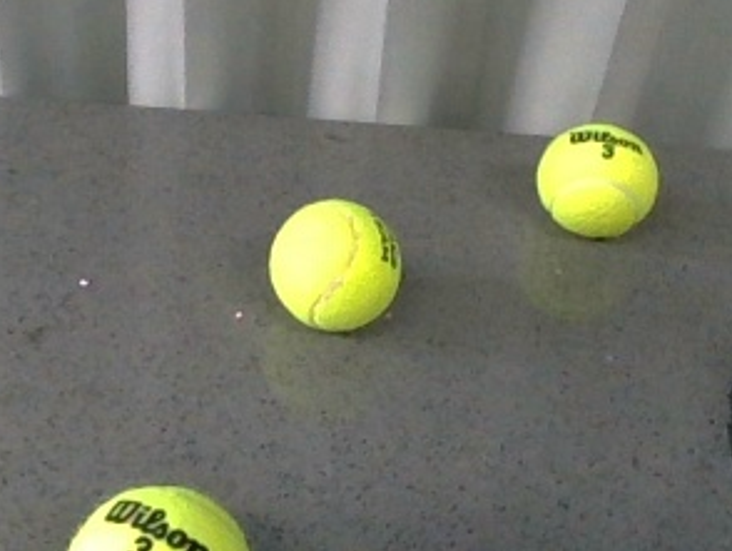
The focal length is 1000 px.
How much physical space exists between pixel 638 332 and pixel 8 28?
453mm

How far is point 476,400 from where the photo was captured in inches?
19.61

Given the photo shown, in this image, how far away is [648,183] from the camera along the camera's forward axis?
60.0cm

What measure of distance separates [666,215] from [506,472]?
27.0 centimetres

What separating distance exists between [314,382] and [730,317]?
24.4 centimetres

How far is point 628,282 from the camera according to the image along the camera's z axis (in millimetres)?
598

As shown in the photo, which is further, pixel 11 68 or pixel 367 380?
pixel 11 68

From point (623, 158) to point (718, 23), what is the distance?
0.592ft

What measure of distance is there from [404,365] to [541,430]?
7.1 cm

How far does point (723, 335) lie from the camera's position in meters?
0.569

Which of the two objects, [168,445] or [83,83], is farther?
[83,83]

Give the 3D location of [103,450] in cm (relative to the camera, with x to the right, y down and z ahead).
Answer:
(-11.6, 7.7, 43.7)

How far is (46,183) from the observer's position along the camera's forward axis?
602 mm

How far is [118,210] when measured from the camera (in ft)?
1.924

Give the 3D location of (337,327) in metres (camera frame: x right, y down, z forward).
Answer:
(-0.016, 0.026, 0.508)

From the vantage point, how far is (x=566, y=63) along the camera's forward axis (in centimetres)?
69.7

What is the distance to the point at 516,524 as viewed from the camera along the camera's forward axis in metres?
0.440

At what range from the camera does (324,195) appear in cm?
62.9

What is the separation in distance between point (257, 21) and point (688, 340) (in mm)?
342

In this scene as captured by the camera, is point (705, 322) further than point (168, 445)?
Yes

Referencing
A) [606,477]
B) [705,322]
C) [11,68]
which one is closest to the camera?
[606,477]

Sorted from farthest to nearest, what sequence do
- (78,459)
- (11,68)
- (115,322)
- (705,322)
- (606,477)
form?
(11,68) → (705,322) → (115,322) → (606,477) → (78,459)

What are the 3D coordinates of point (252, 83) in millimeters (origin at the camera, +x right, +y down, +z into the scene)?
(-82, -139, 708)
